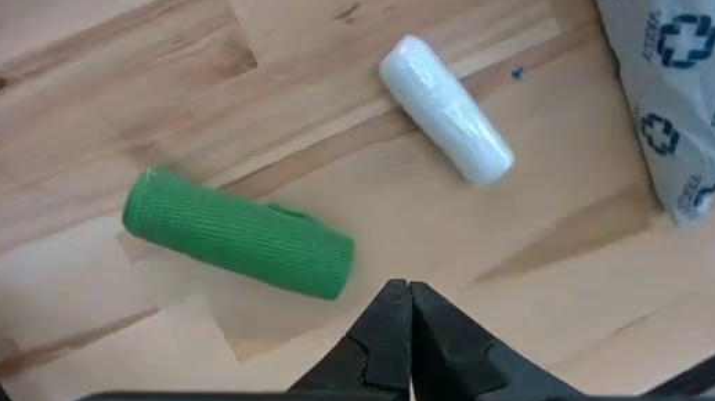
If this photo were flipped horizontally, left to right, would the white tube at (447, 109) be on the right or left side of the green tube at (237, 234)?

left

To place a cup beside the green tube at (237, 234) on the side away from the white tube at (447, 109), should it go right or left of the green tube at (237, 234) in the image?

left

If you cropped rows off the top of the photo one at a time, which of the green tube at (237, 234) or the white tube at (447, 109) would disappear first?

the white tube

